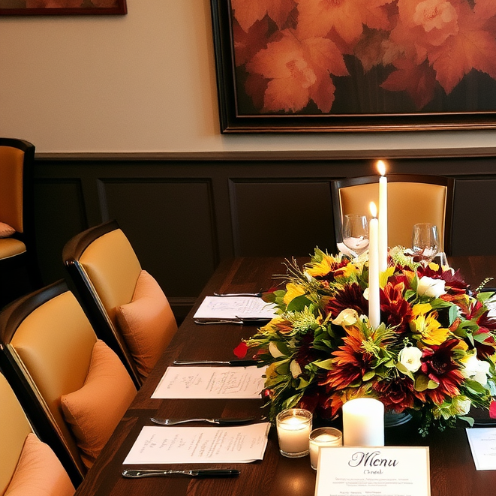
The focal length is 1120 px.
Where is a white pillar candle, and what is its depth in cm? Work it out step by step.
Location: (373, 268)
Endpoints: (373, 201), (374, 329)
Apparent size = sqrt((374 - 373)**2 + (329 - 201)**2) = 128 px
Physical size ~ 23.2 cm
Distance = focal length * physical size / apparent size = 1120 * 23.2 / 128 = 203.0 cm
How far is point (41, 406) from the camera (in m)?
2.323
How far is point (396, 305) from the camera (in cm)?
211.2
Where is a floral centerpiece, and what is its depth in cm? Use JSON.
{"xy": [389, 355], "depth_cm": 206.6}
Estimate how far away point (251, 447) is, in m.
2.156
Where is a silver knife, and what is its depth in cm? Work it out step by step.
Location: (180, 473)
Endpoints: (121, 473), (239, 473)
Apparent size = 239 - 121 = 118 px
Physical size ~ 21.5 cm
Distance = focal length * physical size / apparent size = 1120 * 21.5 / 118 = 204.1 cm
